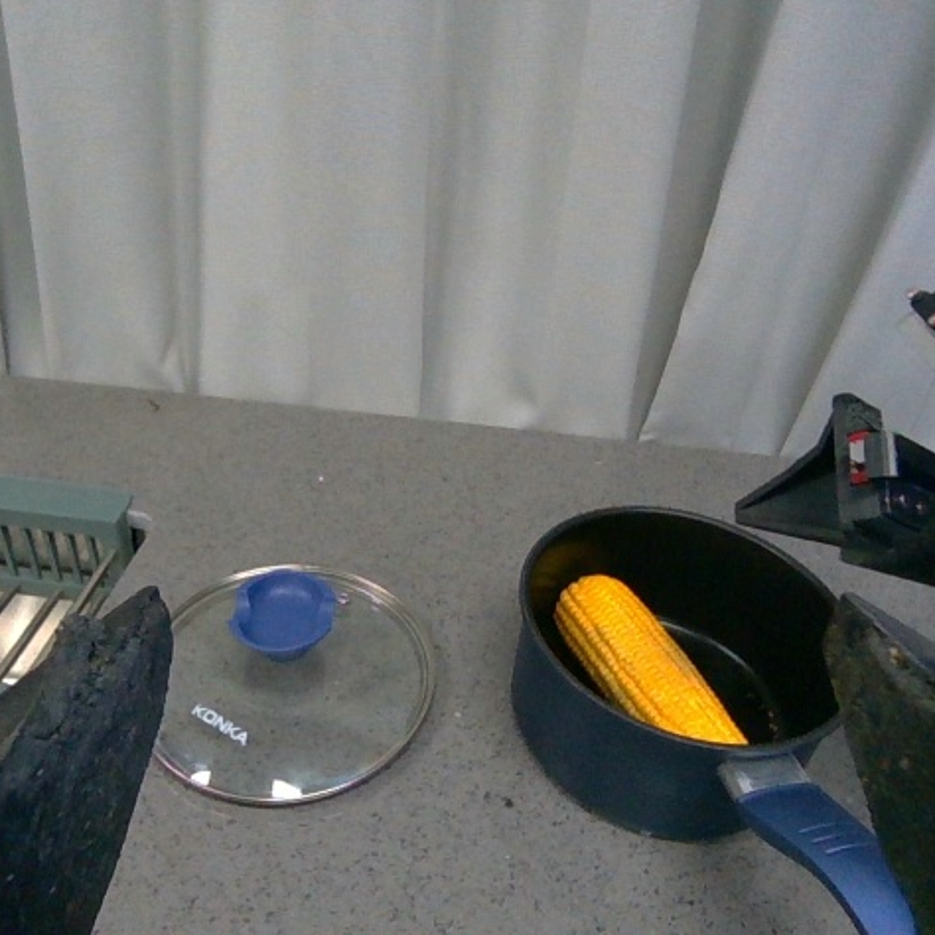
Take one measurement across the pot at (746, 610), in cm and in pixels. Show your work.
Physical size ≈ 15.6 cm
Edge pixels: (679, 838), (798, 565)
Size in the image = √((798 - 679)² + (838 - 565)²) = 298 px
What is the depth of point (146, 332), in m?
0.708
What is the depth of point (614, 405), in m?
0.687
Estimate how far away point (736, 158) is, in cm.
55.4
